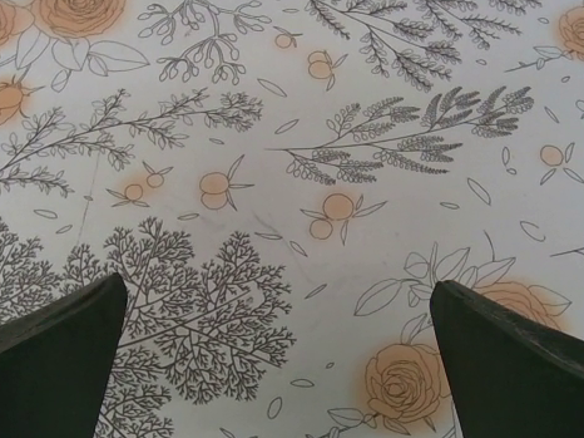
In the real scene, pixel (70, 58) and pixel (463, 274) are separated by 178 mm, point to point.
In this image, the depth of pixel (463, 274) is roughly 182 mm.
As far as I can tell, pixel (70, 58) is 201 mm from the camera.
Pixel (265, 294) has a depth from the camera of 176 mm.
The range from the camera to pixel (537, 219) is 190 mm.
The z-distance from the camera to pixel (163, 193) is 185 mm.
Pixel (341, 226) is at a depth of 185 mm.
From the viewpoint of this photo, pixel (377, 132) is 198 mm away.
